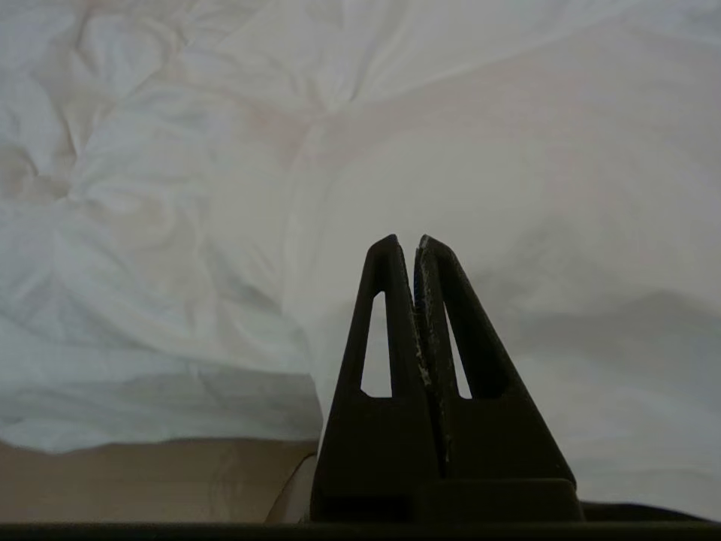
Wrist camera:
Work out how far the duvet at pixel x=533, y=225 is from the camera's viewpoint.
~13.3 inches
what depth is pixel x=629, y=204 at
~12.6 inches
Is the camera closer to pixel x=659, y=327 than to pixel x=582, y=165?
Yes
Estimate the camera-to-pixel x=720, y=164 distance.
~12.7 inches
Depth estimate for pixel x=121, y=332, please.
~23.2 inches
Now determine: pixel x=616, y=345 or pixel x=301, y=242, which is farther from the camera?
Pixel x=301, y=242
